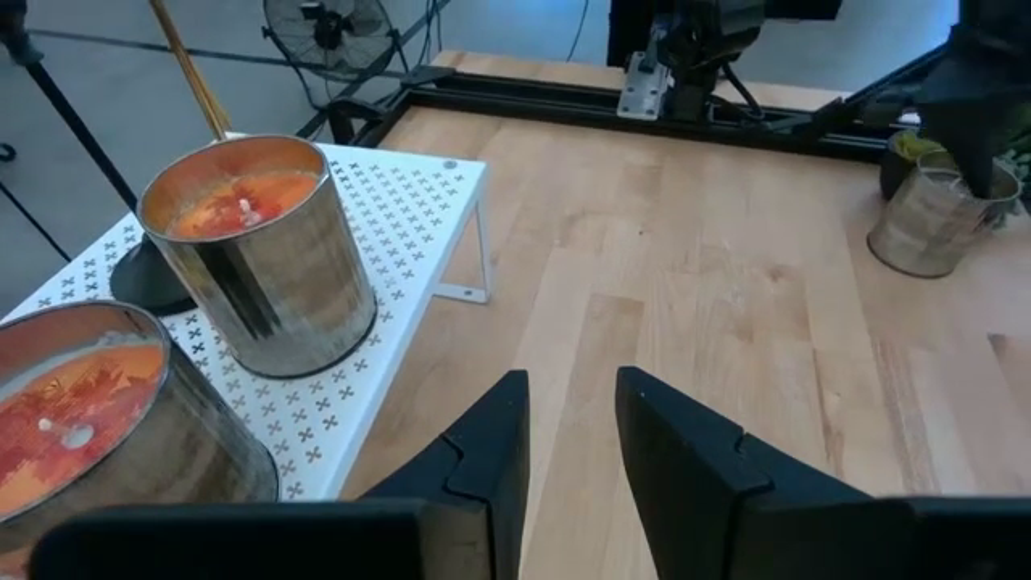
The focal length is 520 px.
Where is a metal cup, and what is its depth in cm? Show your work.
Pixel: (936, 218)
Edges: (905, 181), (975, 241)
Size in pixels = sqrt((975 - 905)^2 + (241 - 181)^2) = 92 px
Real size: about 8.0 cm
Distance = focal length * real size / size in pixels = 520 * 8.0 / 92 = 45.2 cm
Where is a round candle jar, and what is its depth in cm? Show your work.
Pixel: (242, 210)
Edges: (203, 148), (346, 353)
Size in pixels = sqrt((346 - 203)^2 + (353 - 148)^2) = 250 px
Real size: about 11.3 cm
Distance = focal length * real size / size in pixels = 520 * 11.3 / 250 = 23.5 cm
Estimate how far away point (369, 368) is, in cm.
25.5
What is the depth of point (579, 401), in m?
0.399
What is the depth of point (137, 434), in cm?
13.7
